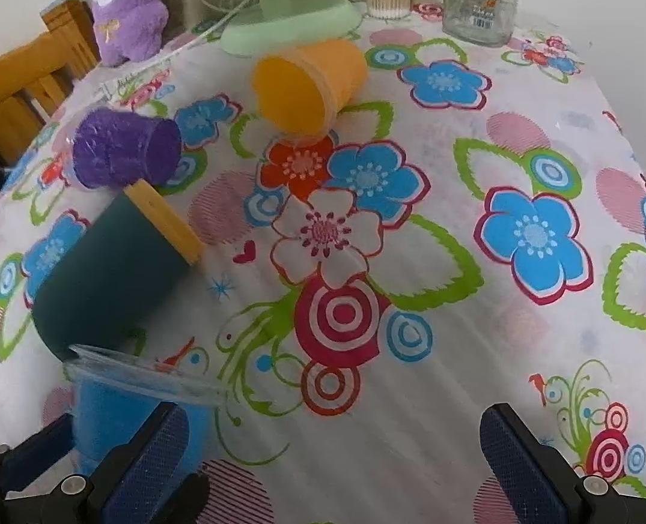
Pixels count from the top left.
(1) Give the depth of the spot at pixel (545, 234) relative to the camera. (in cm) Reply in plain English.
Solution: That's 20.3cm.
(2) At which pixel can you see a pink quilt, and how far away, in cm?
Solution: I can't find the pink quilt in this picture.
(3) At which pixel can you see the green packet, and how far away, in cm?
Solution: This image doesn't seem to have a green packet in it.
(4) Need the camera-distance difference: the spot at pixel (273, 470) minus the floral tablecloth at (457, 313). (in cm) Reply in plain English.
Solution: Just about -2.8cm.
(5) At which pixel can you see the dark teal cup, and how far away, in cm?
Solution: (109, 283), 17.6cm
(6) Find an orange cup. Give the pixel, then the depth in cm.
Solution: (307, 85), 22.5cm
